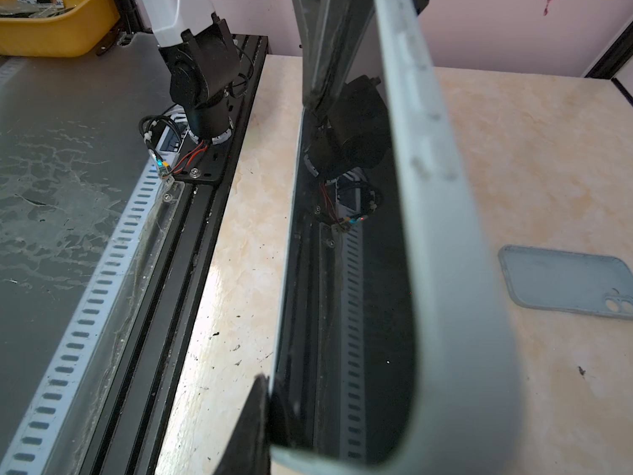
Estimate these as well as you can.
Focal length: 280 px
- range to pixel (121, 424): 25 cm
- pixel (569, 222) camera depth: 42 cm
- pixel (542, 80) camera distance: 60 cm
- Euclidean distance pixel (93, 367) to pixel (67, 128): 37 cm
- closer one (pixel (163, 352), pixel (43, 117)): pixel (163, 352)
